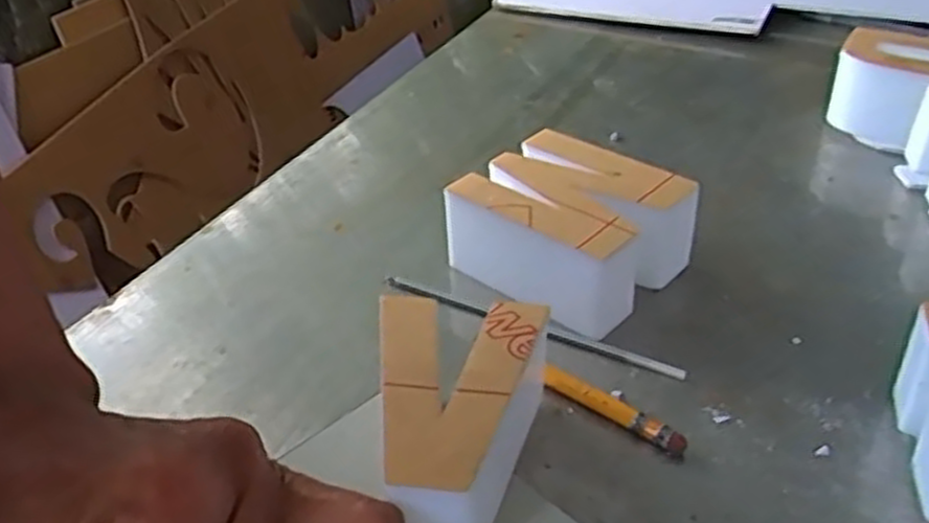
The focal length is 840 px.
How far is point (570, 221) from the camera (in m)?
0.340
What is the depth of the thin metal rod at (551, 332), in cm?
34.4
